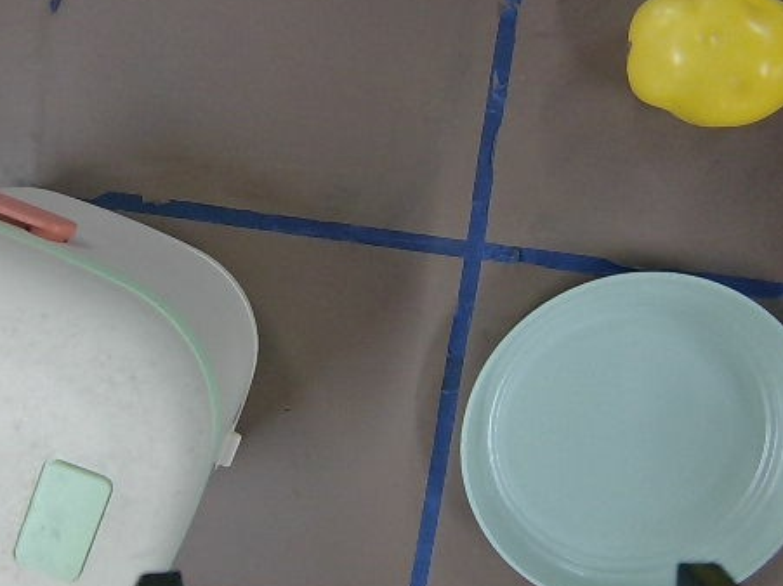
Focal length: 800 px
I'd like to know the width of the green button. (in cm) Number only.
3

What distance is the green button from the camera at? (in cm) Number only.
29

